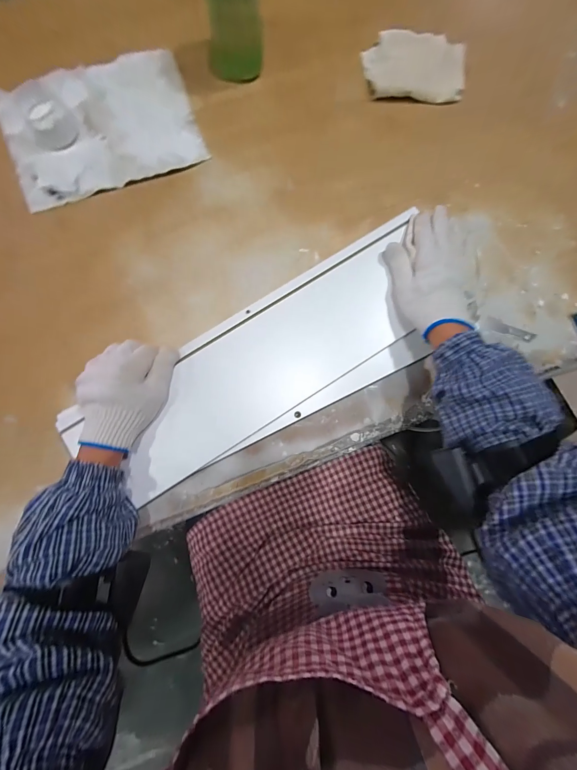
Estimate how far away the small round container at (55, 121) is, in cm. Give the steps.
Edges: (52, 98), (52, 151)
Actual size ≈ 7.6 cm
Size in the image = 151 − 98 = 53 px
Focal length ≈ 310 px
Depth = focal length × actual size / size in the image = 310 × 7.6 / 53 = 44.5 cm
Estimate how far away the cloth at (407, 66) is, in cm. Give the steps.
Edges: (361, 66), (465, 66)
Actual size ≈ 16.3 cm
Size in the image = 465 − 361 = 104 px
Depth = focal length × actual size / size in the image = 310 × 16.3 / 104 = 48.6 cm
